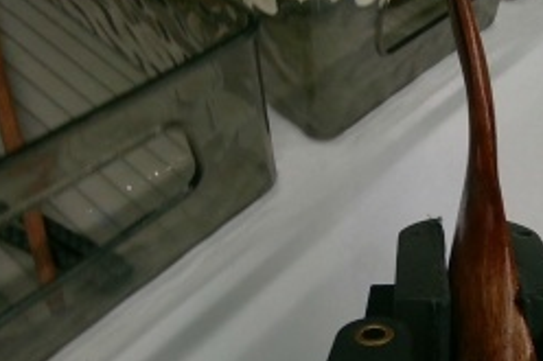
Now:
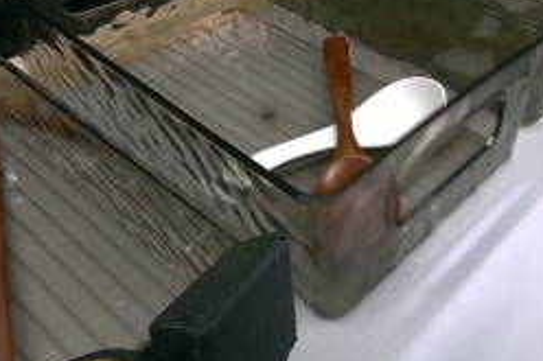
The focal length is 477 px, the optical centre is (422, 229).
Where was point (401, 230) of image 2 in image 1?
[390, 61]
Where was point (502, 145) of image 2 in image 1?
[485, 7]
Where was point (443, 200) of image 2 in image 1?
[428, 44]
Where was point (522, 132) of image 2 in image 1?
[504, 4]
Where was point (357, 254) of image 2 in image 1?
[348, 70]
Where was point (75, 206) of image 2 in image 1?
[69, 30]
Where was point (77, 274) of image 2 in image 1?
[77, 87]
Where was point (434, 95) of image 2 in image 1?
out of view
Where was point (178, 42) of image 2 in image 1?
out of view
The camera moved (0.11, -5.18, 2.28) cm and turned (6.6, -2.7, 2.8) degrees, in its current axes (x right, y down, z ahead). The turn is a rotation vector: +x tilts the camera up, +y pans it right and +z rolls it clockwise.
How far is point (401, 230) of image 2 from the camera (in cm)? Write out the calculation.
Match in image 1: (390, 61)
Lens distortion: small
Corrected for the turn = (390, 61) rotated by (-6.6, 2.7, -2.8) degrees = (407, 122)
Shift in y = 122 - 230 = -108 px
Pixels from centre = 122 - 229 = -107 px
Depth = (focal length * move down - pixels from centre * move ahead) / shift = (477 * (-5.18) - (-107) * 2.28) / (-108) = (-2470.86 - (-243.96)) / (-108) = -2226.9 / (-108) = 20.6 cm
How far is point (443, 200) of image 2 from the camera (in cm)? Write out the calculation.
Match in image 1: (428, 44)
Lens distortion: small
Corrected for the turn = (428, 44) rotated by (-6.6, 2.7, -2.8) degrees = (442, 104)
Shift in y = 104 - 200 = -96 px
Pixels from centre = 104 - 229 = -125 px
Depth = (focal length * move down - pixels from centre * move ahead) / shift = (477 * (-5.18) - (-125) * 2.28) / (-96) = (-2470.86 - (-285)) / (-96) = -2185.86 / (-96) = 22.8 cm
